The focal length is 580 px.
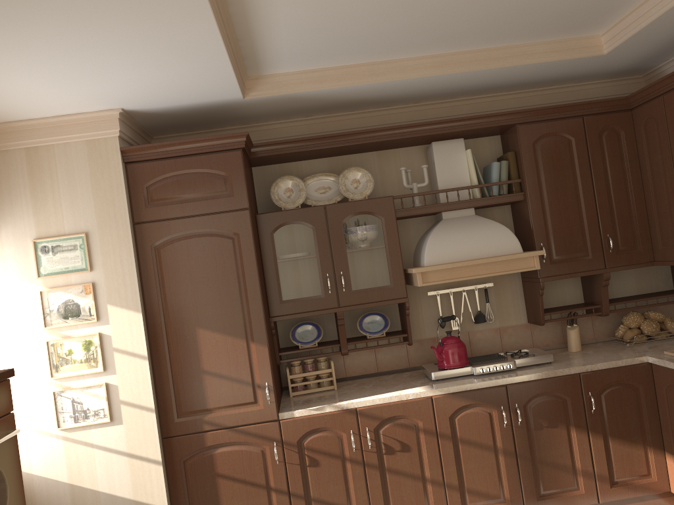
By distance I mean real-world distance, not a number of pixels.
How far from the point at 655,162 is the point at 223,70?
2.46m

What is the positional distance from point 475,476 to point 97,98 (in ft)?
8.83

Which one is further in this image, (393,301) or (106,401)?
(393,301)

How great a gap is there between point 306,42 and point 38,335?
6.43 feet

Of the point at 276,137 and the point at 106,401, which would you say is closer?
the point at 106,401

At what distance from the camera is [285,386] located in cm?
362

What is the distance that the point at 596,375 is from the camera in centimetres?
313

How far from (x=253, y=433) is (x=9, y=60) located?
202 cm

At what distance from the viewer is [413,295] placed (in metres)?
3.69

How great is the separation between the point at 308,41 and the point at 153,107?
909mm

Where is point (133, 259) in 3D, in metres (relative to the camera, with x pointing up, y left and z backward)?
(-0.04, 1.04, -2.98)

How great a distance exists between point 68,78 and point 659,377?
323cm

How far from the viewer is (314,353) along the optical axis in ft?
12.0

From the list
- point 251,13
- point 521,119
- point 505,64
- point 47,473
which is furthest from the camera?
point 521,119

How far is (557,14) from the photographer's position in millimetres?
2791

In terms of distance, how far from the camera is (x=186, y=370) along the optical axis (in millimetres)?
3016

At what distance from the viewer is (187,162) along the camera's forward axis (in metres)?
3.04

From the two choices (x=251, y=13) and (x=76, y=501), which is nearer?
(x=251, y=13)

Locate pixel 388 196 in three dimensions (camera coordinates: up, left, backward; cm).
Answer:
(33, -30, -341)

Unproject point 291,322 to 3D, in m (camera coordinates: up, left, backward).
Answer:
(-0.44, 0.29, -3.65)

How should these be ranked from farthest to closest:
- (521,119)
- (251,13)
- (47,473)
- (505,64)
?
1. (521,119)
2. (505,64)
3. (47,473)
4. (251,13)

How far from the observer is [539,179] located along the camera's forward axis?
11.3 feet

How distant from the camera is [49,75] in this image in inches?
94.5
